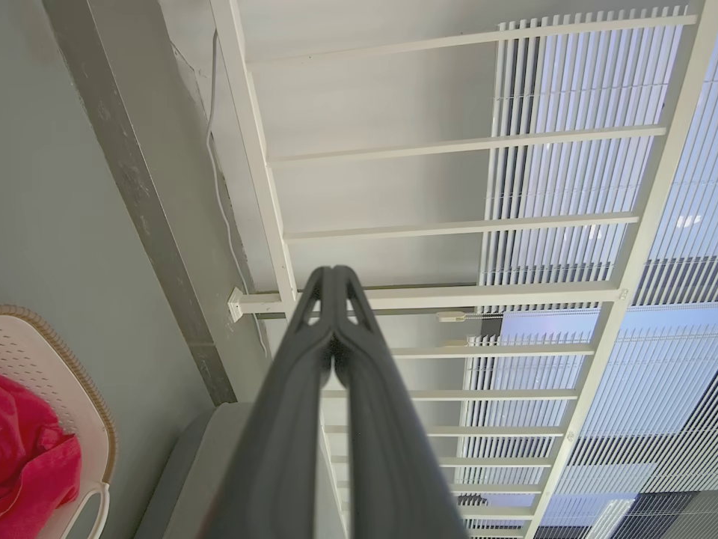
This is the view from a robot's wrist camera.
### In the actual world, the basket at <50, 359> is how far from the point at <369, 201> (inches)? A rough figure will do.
~33 in

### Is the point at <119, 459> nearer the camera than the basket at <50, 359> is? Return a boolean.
False

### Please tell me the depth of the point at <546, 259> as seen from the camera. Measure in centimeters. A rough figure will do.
~100 cm

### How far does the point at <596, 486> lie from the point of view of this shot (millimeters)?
~1643 mm

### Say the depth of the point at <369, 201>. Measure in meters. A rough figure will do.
~1.07 m

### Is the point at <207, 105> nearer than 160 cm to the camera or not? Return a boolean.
True

